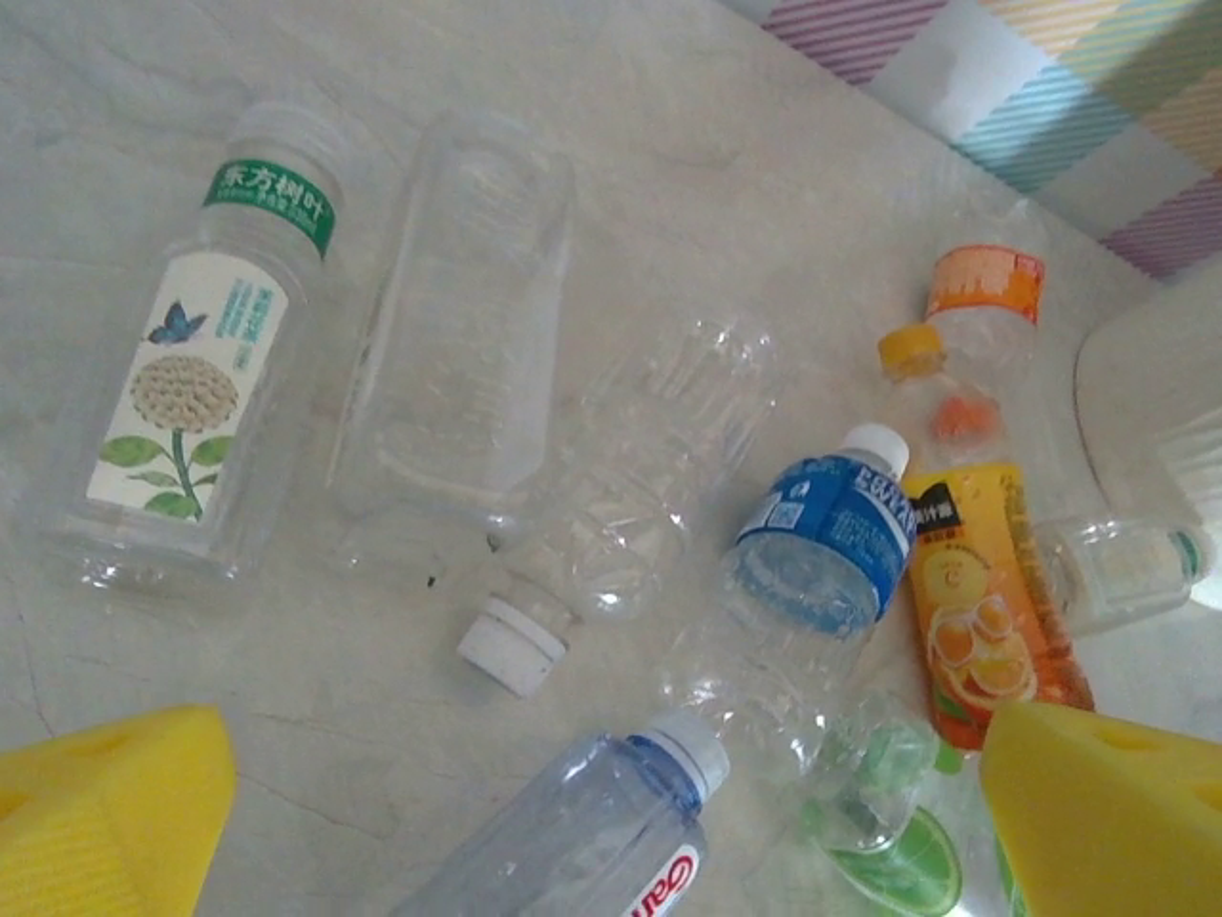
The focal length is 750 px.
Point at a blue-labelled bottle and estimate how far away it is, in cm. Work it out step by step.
Pixel: (812, 572)
Edge pixels: (725, 555), (872, 625)
Apparent size = √((872 - 725)² + (625 - 555)²) = 163 px
Actual size ≈ 6.6 cm
Distance = focal length · actual size / apparent size = 750 · 6.6 / 163 = 30.4 cm
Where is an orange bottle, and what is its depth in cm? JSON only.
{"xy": [995, 644], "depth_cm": 31.8}
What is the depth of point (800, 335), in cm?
39.8
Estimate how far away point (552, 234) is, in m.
0.237
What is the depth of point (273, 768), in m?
0.225
